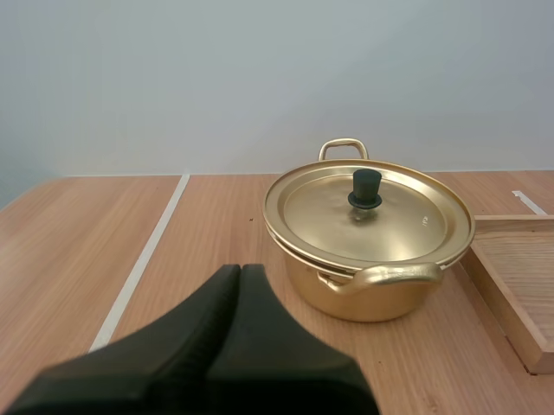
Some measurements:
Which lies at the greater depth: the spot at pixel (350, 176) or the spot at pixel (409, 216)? the spot at pixel (350, 176)
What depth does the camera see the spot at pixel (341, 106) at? 45.0 cm
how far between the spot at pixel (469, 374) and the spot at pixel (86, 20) 52.1 cm
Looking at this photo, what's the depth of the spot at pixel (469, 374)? 23.6 cm
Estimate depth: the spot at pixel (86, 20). 39.7 cm
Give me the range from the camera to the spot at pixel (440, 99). 44.2 cm
